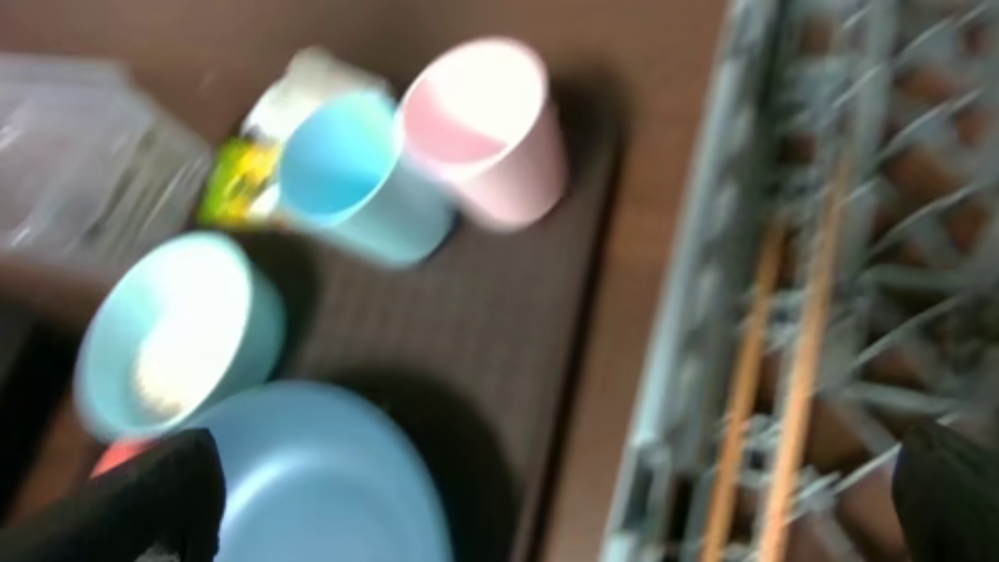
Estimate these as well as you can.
(1) In the camera's view, which way, right or left, should the light-blue cup at pixel <374, 225> be pushed to move it away from the gripper?
Solution: left
(2) If you index the photo as a matrix with rows counted from the top, does the light-blue cup at pixel <374, 225> sit in an earlier row than the pale pink cup at pixel <479, 121>?
Solution: no
